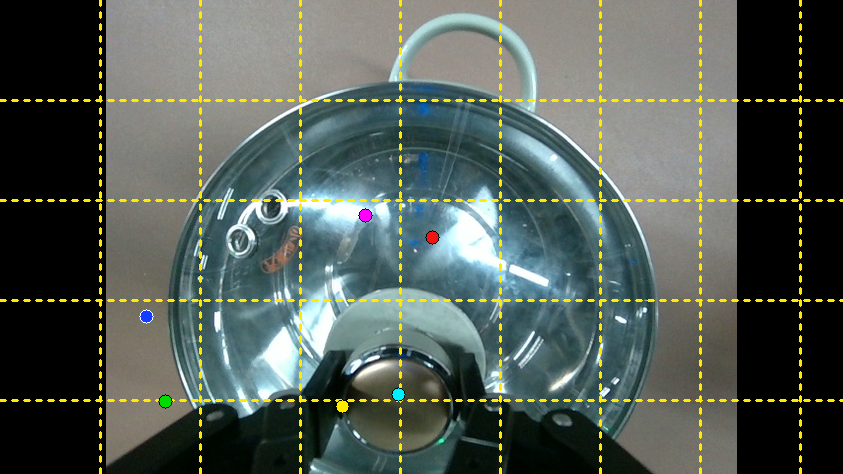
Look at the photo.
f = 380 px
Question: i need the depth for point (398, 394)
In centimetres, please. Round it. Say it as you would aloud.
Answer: thirteen centimetres

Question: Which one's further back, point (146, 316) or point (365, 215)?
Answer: point (146, 316)

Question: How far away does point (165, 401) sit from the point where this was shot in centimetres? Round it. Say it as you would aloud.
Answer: thirty-five centimetres

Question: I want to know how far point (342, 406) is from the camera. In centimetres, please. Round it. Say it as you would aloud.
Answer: thirteen centimetres

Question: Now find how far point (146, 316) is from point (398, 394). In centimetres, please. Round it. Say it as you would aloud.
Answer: thirty-one centimetres

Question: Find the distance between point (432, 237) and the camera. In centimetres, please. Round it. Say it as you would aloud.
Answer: eighteen centimetres

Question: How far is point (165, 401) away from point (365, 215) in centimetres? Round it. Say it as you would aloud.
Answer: thirty-one centimetres

